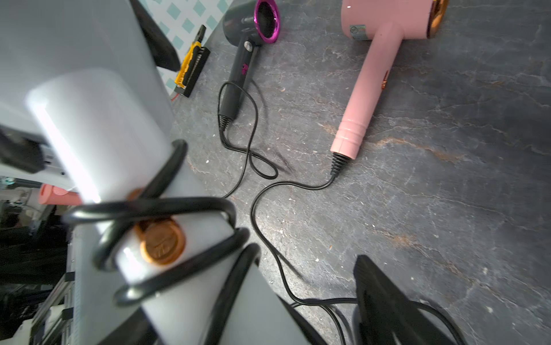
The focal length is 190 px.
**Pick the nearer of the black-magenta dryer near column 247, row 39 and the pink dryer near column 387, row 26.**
Pretty sure it's the pink dryer.

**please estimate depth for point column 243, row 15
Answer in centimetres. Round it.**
It's 38 cm away.

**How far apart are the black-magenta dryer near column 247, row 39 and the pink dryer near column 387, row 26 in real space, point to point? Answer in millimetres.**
Roughly 265 mm.

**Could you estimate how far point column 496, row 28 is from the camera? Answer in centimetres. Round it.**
Its depth is about 22 cm.

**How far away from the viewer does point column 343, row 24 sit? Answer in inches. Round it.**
11 in, roughly.

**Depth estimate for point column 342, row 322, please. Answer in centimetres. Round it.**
It's roughly 23 cm from the lens.

